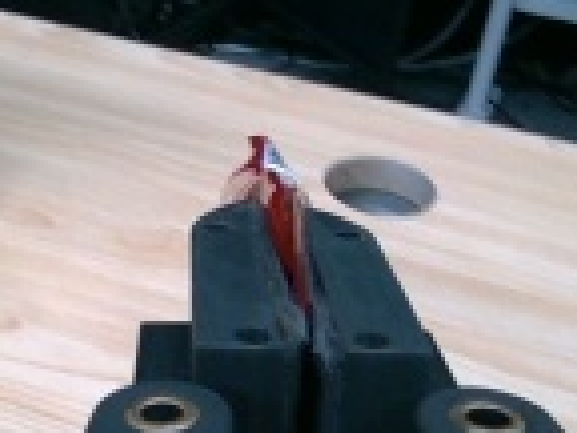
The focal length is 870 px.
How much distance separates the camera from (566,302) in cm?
33.8

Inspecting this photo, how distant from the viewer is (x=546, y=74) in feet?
6.709

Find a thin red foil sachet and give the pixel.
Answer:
[270, 186]

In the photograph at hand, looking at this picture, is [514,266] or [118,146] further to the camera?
[118,146]

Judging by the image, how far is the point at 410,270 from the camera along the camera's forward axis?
34.2 cm

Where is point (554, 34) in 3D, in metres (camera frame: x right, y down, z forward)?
(0.591, -0.407, 2.039)

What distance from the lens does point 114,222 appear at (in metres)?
0.348

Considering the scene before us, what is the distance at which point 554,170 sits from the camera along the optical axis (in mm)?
419

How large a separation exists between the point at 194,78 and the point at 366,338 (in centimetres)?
39.2

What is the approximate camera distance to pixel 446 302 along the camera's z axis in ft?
1.081

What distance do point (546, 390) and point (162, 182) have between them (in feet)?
0.579

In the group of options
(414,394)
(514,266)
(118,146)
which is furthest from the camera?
(118,146)

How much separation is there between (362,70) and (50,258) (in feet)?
4.578

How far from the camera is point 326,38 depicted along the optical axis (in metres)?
1.707

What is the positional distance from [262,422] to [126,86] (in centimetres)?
38.6

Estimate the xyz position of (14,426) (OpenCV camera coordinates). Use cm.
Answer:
(-8.3, 6.4, 25.5)

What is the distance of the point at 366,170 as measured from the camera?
0.413 meters
